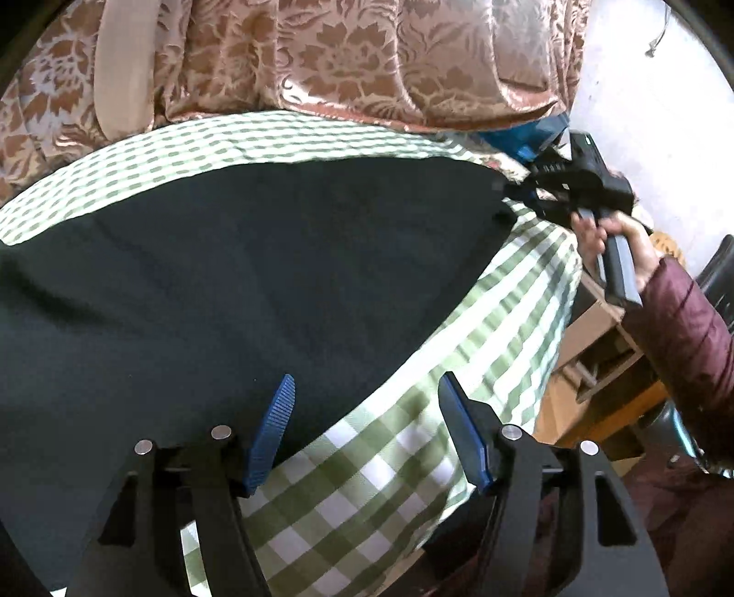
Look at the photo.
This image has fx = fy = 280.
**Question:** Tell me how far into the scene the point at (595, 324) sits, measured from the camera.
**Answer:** 607 millimeters

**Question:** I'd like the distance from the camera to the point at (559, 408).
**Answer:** 935 millimeters

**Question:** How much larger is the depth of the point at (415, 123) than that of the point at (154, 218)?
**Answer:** 336 millimeters

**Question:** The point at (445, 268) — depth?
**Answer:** 224 millimeters

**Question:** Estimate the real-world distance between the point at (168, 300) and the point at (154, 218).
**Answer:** 86 millimeters

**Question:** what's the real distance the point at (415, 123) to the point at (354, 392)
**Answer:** 569 millimeters

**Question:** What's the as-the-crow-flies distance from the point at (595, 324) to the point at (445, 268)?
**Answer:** 698 millimeters

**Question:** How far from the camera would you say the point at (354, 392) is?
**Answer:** 141 millimeters

